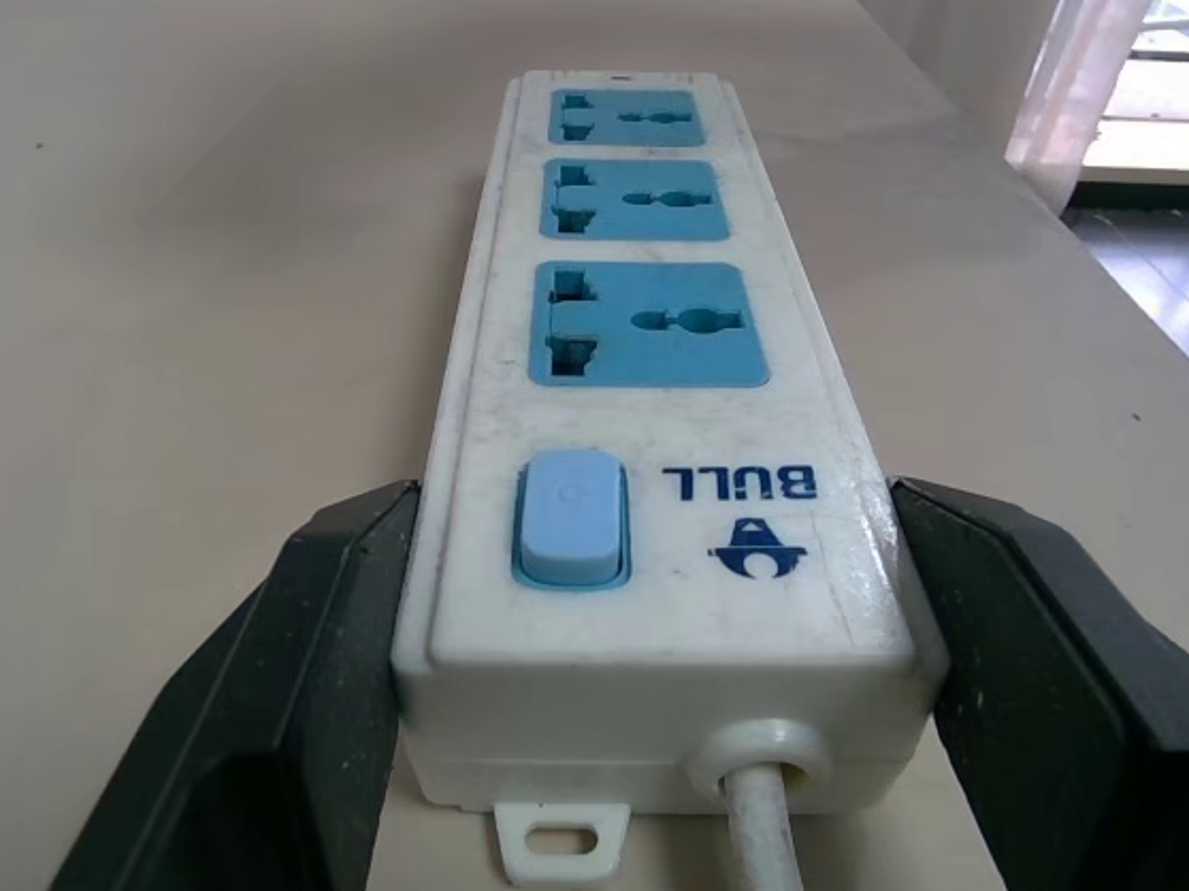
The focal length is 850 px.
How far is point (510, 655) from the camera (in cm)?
8.0
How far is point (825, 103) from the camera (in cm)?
27.1
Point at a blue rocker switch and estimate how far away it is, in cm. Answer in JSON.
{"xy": [574, 499], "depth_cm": 9.1}
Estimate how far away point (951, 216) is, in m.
0.216
